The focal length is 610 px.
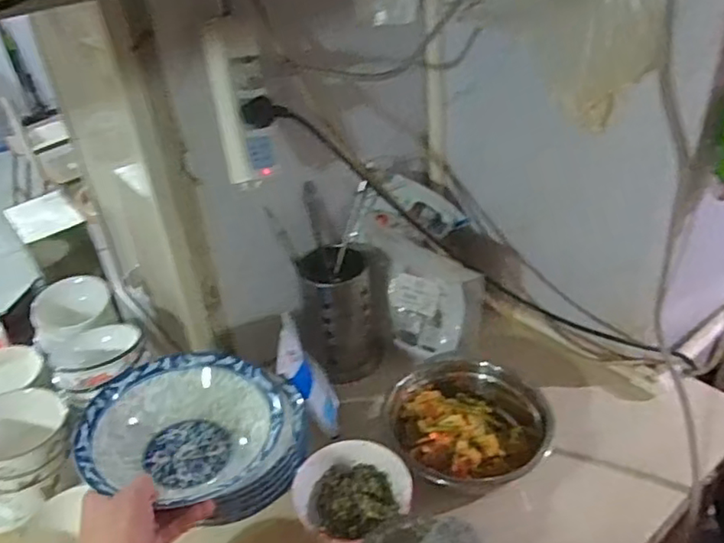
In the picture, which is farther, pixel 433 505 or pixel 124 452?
pixel 433 505

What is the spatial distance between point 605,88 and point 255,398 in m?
0.51

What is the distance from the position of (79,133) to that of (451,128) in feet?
1.85

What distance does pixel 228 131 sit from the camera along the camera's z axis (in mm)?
651

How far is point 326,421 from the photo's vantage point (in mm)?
765

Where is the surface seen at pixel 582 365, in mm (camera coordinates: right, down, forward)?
(306, 132, 874)

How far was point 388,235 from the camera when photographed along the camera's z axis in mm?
871

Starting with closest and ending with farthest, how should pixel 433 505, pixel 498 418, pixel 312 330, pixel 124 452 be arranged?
pixel 124 452, pixel 433 505, pixel 498 418, pixel 312 330

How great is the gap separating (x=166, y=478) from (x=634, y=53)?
643 millimetres

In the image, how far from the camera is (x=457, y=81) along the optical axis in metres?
0.88

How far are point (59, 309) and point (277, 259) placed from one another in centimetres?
31.6

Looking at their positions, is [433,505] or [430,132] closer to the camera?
[433,505]

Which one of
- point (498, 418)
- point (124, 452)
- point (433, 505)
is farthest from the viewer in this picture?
point (498, 418)

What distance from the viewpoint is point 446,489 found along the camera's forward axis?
698 mm

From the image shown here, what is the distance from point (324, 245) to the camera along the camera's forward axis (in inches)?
35.57

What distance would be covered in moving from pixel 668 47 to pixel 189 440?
0.64 meters

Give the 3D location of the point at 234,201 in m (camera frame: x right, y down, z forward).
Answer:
(-0.159, -0.087, 0.749)

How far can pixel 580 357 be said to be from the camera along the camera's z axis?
87.7 centimetres

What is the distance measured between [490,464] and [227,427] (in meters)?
0.31

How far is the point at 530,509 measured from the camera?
70.8cm

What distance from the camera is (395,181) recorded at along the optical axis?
89.0 cm

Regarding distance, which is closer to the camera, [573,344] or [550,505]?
[550,505]

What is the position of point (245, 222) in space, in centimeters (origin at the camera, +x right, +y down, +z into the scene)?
(-14.9, -6.2, 77.1)
